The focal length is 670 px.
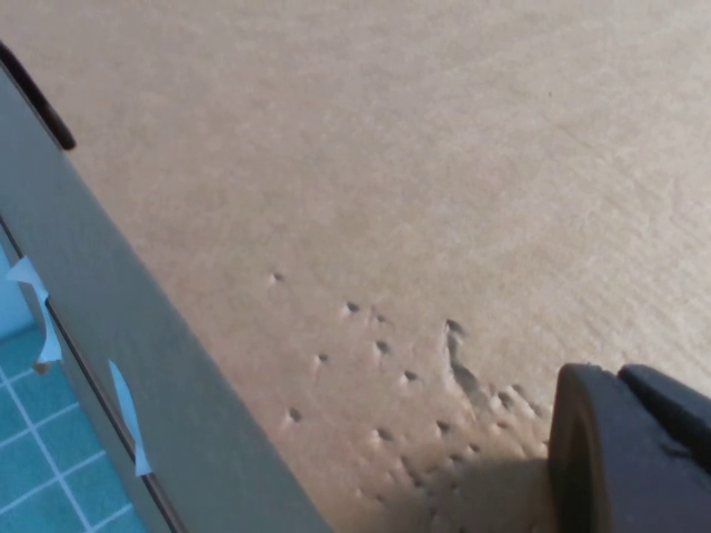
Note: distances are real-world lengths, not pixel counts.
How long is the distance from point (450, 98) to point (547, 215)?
5.7 centimetres

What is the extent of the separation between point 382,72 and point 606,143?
7.5cm

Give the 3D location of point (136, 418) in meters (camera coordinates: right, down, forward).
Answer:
(-0.080, 0.054, 0.255)

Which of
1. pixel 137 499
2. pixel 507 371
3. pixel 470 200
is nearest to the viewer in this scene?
pixel 507 371

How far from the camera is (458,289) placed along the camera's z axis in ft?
0.545

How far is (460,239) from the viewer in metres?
0.177

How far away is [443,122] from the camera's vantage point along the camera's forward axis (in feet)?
0.690

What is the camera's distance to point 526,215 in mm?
185

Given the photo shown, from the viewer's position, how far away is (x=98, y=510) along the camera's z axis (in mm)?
416

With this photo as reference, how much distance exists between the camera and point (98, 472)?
1.415 feet

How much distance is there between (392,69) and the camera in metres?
0.227

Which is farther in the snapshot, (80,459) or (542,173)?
(80,459)

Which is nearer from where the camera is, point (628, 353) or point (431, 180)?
point (628, 353)

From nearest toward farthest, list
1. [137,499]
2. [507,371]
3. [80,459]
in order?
[507,371], [137,499], [80,459]

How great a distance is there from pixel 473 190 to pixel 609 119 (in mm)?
63

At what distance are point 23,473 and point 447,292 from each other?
36.9 cm

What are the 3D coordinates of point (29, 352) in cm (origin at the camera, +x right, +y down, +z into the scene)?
(-22.9, 5.7, 48.6)

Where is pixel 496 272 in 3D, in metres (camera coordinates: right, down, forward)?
(0.037, 0.000, 0.171)

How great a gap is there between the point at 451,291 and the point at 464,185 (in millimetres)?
40

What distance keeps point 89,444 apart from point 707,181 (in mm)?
391

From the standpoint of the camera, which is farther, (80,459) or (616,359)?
(80,459)

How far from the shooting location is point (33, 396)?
18.25 inches

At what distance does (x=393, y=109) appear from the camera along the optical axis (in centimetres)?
21.2
